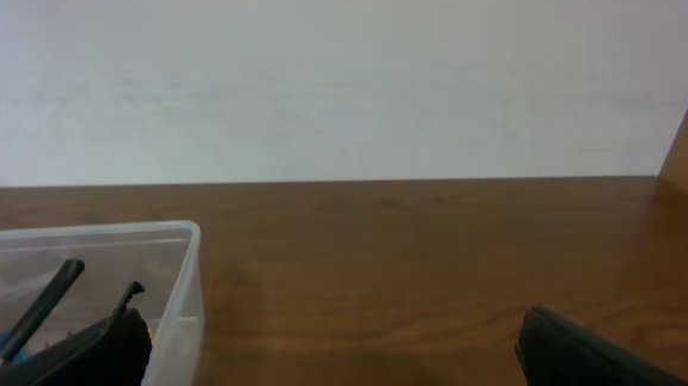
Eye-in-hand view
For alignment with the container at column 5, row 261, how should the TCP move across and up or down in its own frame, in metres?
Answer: left by 0.270 metres, then down by 0.108 metres
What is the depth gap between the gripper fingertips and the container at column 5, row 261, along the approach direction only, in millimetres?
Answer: 194 millimetres
